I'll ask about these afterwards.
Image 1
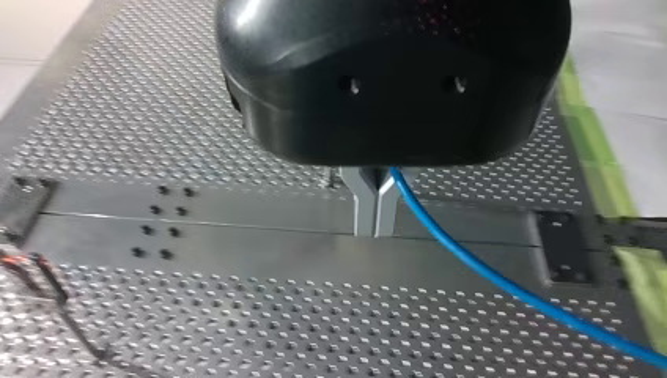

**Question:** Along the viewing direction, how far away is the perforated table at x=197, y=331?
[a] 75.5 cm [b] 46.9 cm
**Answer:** b

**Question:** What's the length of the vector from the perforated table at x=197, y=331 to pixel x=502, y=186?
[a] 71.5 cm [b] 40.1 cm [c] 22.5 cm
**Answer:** b

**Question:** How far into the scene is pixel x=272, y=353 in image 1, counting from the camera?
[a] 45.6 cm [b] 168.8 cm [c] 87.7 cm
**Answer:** a

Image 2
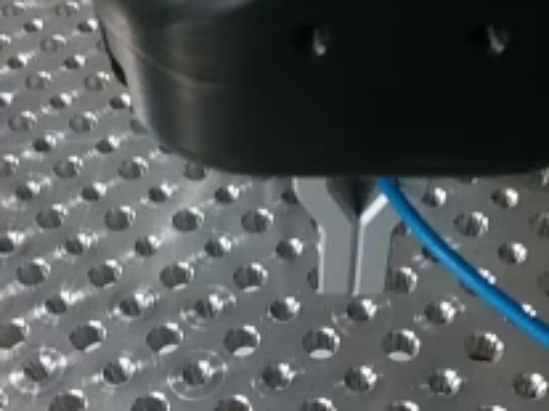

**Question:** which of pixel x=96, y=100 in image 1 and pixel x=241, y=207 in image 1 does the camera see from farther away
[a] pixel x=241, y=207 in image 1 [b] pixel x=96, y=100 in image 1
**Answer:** b

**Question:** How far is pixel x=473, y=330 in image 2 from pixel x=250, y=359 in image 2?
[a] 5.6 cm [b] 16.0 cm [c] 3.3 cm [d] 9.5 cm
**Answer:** a

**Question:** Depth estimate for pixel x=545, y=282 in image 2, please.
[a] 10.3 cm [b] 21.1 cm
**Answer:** b

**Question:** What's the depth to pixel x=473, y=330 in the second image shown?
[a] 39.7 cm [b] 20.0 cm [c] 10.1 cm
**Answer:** b

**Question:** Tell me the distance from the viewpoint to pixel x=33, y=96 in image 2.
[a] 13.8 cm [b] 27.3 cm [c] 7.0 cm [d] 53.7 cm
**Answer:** b

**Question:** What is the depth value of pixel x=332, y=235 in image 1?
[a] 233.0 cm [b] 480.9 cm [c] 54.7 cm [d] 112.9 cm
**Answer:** c

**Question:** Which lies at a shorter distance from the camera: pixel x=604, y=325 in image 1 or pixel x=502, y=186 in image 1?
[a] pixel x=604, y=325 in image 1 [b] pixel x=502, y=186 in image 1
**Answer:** a

